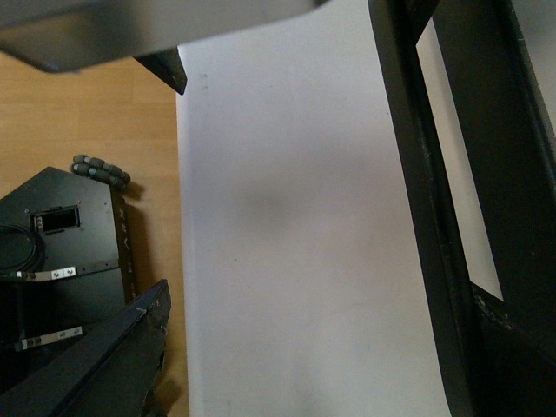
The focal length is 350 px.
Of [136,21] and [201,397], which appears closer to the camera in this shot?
[136,21]

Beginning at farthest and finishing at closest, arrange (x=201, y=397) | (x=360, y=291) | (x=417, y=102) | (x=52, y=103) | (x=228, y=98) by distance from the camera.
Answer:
(x=52, y=103) > (x=228, y=98) > (x=360, y=291) > (x=201, y=397) > (x=417, y=102)

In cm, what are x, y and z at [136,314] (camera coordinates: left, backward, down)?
(3.3, -8.1, 2.4)

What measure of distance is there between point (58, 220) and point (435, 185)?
2.958 feet

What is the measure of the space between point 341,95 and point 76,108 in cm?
103.5

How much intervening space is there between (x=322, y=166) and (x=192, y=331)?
0.154m

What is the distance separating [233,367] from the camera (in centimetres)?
22.8

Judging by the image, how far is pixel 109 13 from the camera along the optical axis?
0.074m

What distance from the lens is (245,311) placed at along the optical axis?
0.238 meters

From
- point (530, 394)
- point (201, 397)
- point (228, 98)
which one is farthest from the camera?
point (228, 98)

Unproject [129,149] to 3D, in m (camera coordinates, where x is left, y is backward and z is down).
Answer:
(0.443, -1.028, -0.188)

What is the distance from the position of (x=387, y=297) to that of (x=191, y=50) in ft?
0.822

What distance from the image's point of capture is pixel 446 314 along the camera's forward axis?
0.089 meters

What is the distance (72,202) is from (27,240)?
0.125 m

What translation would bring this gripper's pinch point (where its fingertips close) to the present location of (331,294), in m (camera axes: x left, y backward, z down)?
(-0.030, -0.147, 0.036)

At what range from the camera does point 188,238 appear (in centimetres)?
24.8

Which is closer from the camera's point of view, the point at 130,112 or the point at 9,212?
the point at 9,212

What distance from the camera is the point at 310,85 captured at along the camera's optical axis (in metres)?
0.289

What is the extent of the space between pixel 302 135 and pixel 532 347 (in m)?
0.226

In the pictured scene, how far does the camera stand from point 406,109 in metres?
0.099

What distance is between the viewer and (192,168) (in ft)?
0.856

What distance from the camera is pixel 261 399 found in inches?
8.86

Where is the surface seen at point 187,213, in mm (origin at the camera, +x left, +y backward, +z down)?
(66, -253, 0)

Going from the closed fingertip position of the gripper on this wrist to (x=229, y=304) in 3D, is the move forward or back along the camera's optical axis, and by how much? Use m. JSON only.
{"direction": "forward", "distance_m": 0.138}

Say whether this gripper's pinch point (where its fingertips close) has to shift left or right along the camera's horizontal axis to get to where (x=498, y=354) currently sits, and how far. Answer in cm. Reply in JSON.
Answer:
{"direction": "right", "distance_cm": 4.5}

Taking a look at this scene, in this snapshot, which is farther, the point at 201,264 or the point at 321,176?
the point at 321,176

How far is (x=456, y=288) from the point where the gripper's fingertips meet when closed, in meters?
0.040
